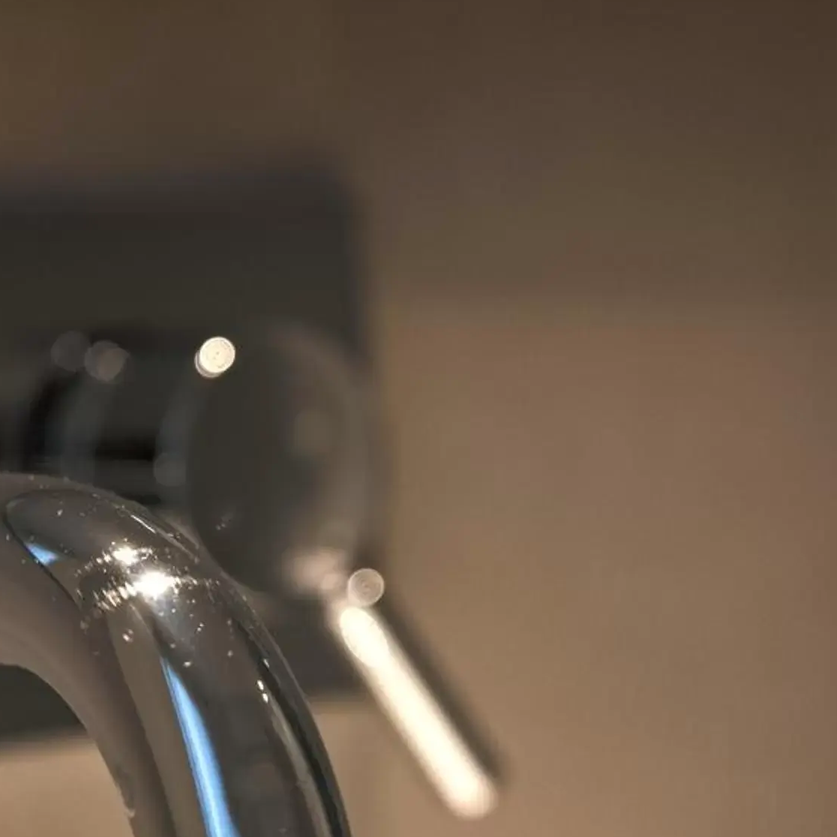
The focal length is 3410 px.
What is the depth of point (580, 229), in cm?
68.5
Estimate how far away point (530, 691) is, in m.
0.687
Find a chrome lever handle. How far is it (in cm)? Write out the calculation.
Location: (412, 693)
Endpoints: (338, 579), (489, 812)
Span in the image = √((489 - 338)² + (812 - 579)²) = 278 px
Physical span ≈ 4.5 cm
Depth = focal length × physical span / span in the image = 3410 × 4.5 / 278 = 55.2 cm
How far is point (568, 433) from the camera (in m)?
0.686
